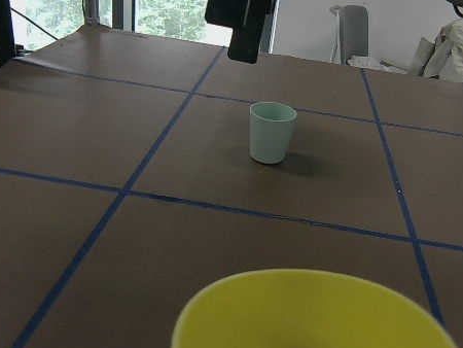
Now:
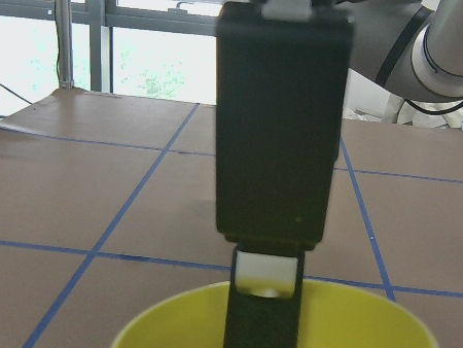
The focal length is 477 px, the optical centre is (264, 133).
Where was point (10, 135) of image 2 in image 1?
[38, 70]
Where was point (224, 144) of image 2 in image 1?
moved
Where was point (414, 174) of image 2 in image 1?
[442, 129]
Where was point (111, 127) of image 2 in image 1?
[138, 66]
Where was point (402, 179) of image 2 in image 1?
[430, 134]
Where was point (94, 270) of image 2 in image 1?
[126, 207]
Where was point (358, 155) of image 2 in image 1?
[386, 108]
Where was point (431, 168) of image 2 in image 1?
[460, 124]
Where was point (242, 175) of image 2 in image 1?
moved
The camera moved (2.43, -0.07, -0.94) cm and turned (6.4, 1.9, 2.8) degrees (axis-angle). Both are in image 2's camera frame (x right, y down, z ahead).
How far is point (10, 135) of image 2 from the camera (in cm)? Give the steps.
Match in image 1: (38, 70)
Lens distortion: small
Corrected for the turn = (38, 70) rotated by (-6.4, -1.9, -2.8) degrees = (18, 135)
Parallax in x = 18 - 10 = 8 px, too small to triangulate
Depth by eye ≈ 100.9 cm
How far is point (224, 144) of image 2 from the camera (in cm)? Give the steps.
Match in image 1: it moved, so can't triangulate
Depth by eye ≈ 10.7 cm
